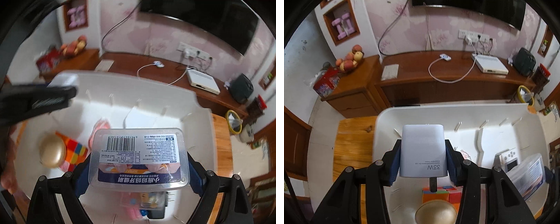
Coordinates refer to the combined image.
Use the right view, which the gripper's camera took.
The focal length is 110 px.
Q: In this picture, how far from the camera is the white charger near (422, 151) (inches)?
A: 3.7
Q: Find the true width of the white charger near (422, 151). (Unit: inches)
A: 1.7
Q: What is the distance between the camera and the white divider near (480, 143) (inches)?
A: 6.7
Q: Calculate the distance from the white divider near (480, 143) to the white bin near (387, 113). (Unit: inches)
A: 6.6
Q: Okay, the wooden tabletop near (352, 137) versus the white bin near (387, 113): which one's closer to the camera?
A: white bin
